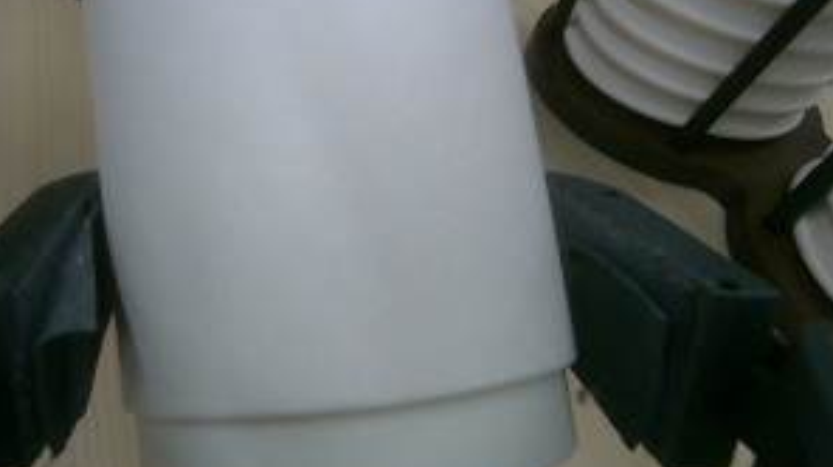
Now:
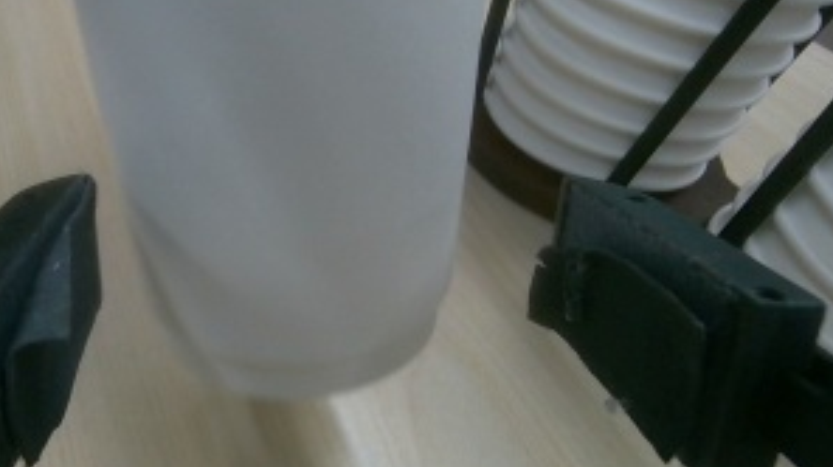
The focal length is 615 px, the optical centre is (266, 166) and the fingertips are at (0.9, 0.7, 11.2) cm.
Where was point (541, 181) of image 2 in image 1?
[615, 122]
